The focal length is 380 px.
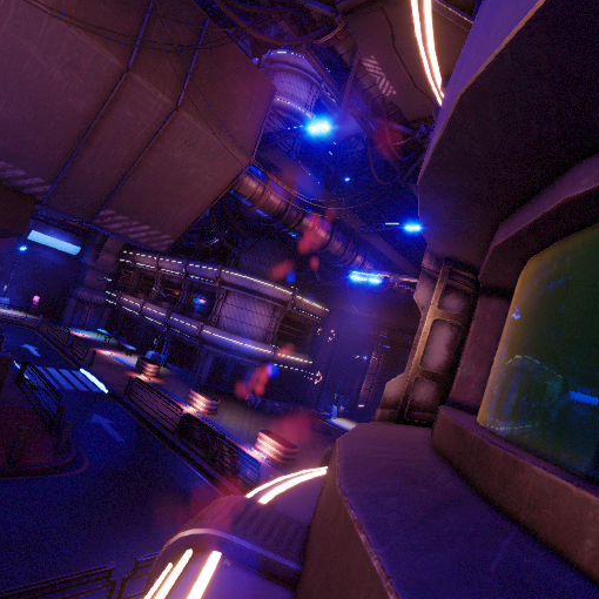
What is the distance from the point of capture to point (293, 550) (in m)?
1.92

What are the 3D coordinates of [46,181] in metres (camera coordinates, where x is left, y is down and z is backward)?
(7.38, -3.41, -10.78)

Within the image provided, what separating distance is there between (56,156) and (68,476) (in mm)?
9276

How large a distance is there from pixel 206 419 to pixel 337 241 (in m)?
12.0

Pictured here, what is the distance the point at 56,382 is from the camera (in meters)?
18.9

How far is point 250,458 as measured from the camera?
13.2 meters

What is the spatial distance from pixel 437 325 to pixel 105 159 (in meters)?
10.7

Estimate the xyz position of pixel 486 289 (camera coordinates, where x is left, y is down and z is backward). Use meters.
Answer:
(-1.51, -0.07, -3.13)

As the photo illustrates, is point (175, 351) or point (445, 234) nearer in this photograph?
point (445, 234)

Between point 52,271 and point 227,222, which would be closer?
point 227,222

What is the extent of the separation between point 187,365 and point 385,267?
56.6ft

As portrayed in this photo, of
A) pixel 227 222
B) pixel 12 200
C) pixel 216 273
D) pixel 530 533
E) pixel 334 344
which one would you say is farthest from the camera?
pixel 334 344

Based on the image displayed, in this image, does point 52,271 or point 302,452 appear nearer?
point 302,452

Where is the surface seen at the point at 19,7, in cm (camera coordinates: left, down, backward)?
(582, -603, -783)

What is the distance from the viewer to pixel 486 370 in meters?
3.01

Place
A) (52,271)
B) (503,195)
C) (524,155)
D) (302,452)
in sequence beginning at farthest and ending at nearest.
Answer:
(52,271), (302,452), (503,195), (524,155)

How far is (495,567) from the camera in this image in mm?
1002

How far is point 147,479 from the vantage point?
12.1 meters

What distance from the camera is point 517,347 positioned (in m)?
2.02

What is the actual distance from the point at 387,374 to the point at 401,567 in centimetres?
4344

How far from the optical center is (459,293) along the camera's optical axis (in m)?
4.01

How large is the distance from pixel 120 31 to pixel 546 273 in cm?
1098

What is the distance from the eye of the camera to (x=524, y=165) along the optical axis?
5.87ft
